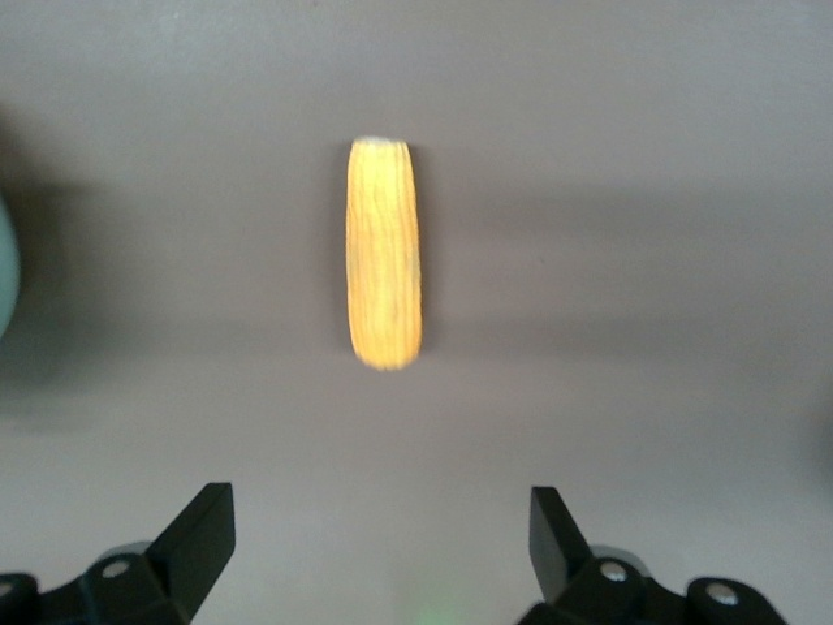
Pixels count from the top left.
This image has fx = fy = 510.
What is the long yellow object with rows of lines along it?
An ear of corn
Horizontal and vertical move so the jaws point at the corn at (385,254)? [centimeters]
Adjust 0.9 centimetres left and 7.9 centimetres up.
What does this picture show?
A yellow ear of corn lies on a plain grey surface in front of the two black fingers of a gripper.
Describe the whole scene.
A plain grey surface fills the view, with a yellow corn cob lying upright in the frame near the middle. Two black gripper fingers reach in from the bottom corners, and part of a rounded, pale blue-green object shows at the left edge. Soft shadows fall across the surface.
